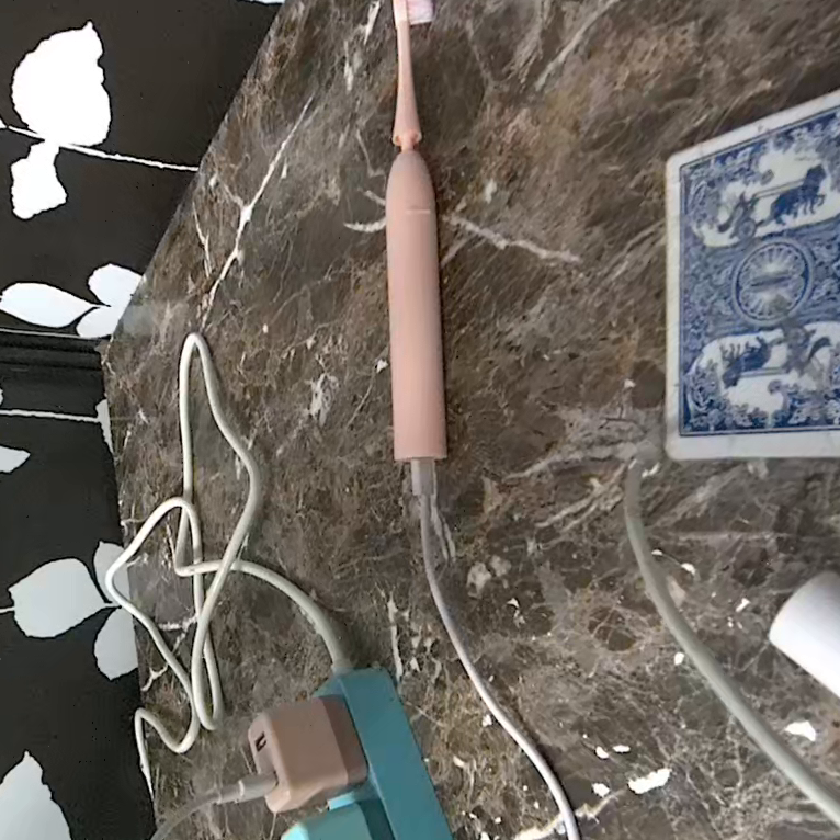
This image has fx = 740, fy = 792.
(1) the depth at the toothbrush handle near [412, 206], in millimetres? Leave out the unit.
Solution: 344
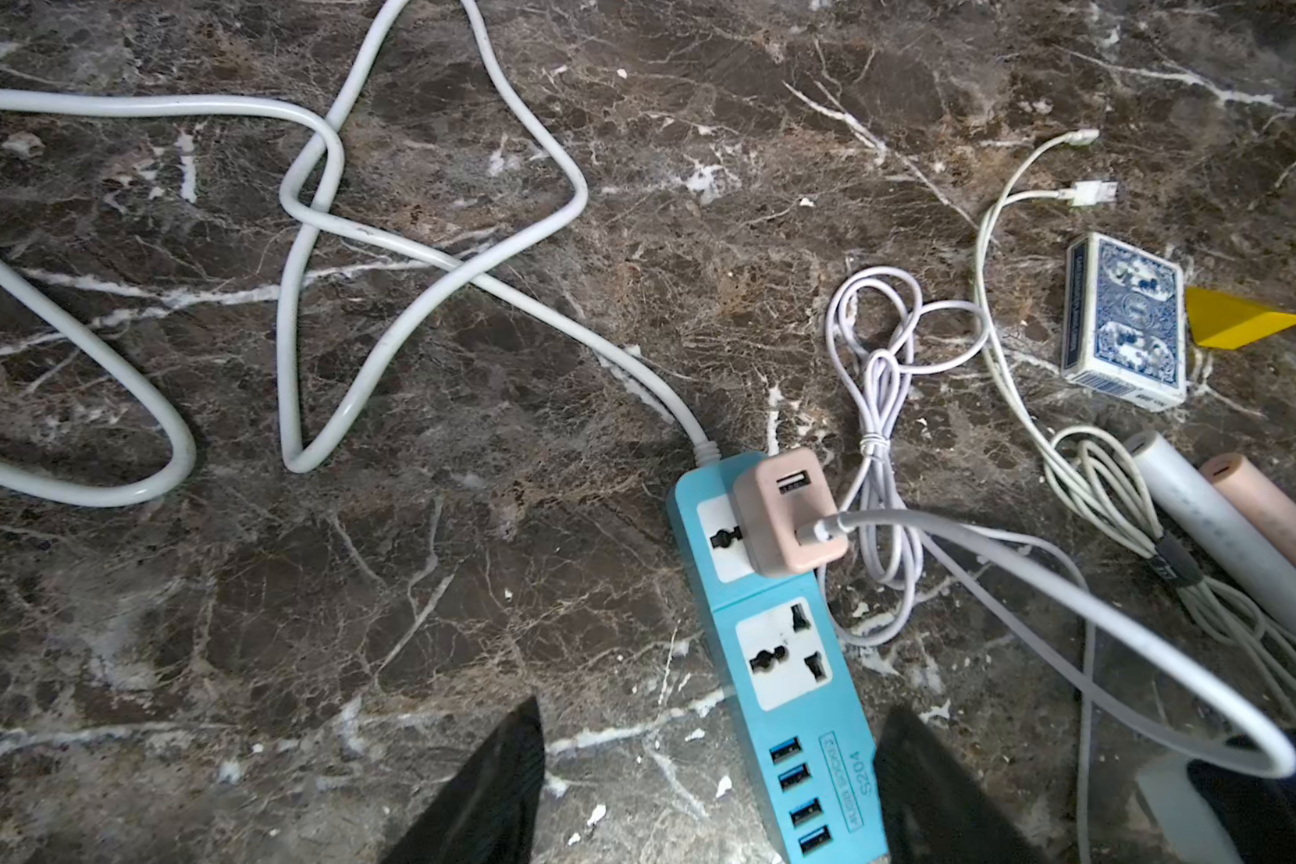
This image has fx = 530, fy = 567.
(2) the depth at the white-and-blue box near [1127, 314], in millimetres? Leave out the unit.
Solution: 314
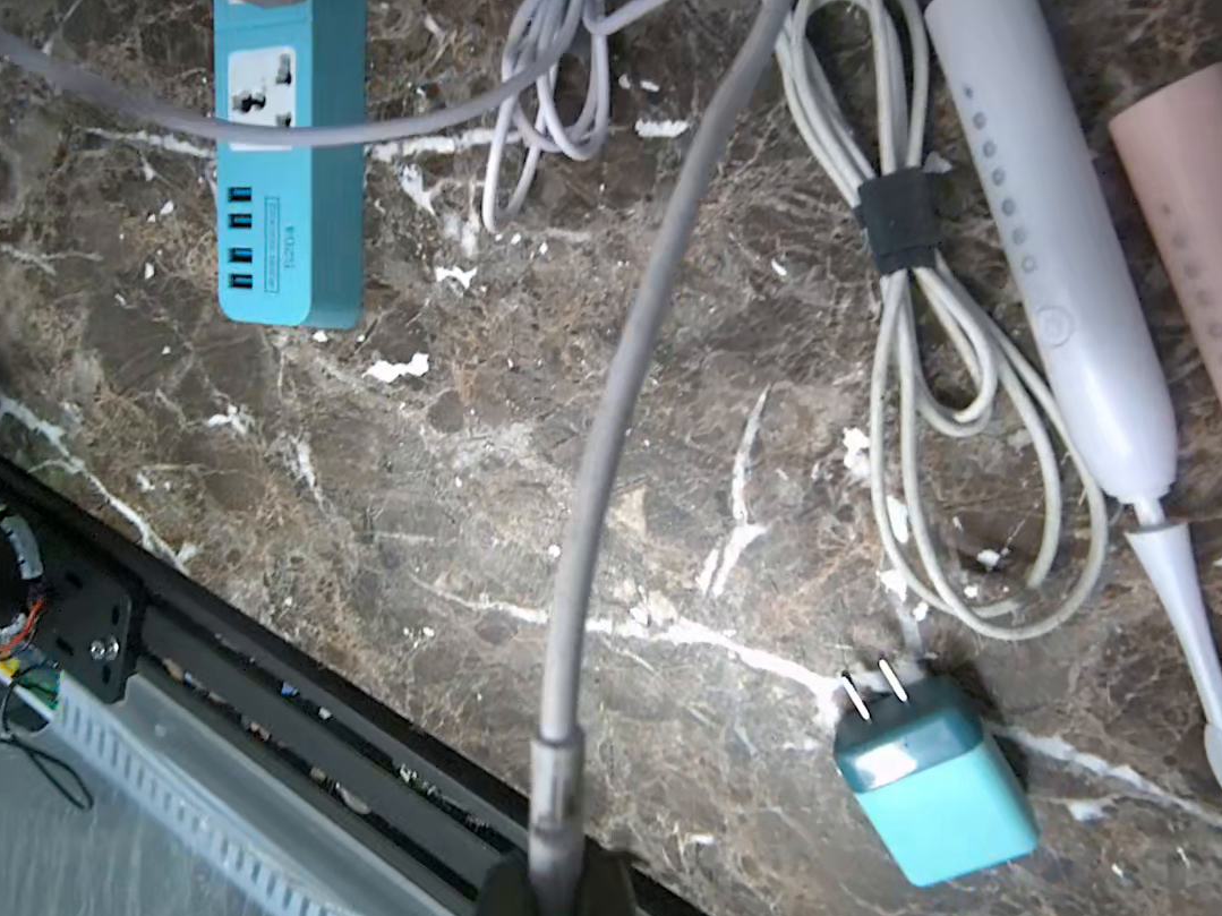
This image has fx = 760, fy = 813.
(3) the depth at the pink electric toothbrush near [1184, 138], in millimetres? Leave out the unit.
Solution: 184
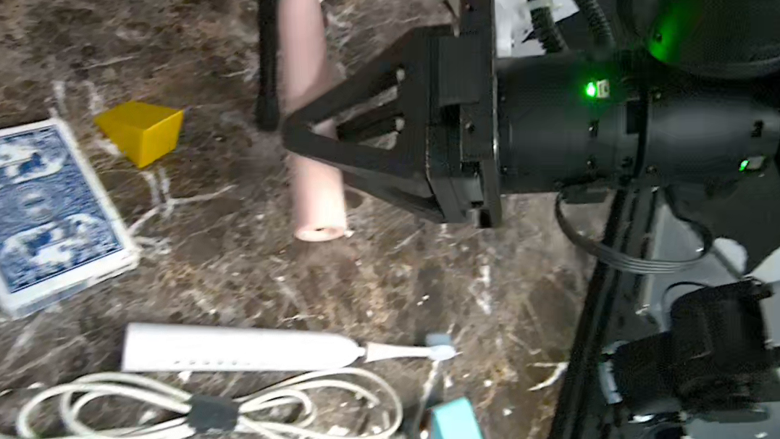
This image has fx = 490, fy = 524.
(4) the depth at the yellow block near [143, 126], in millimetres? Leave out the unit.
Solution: 292
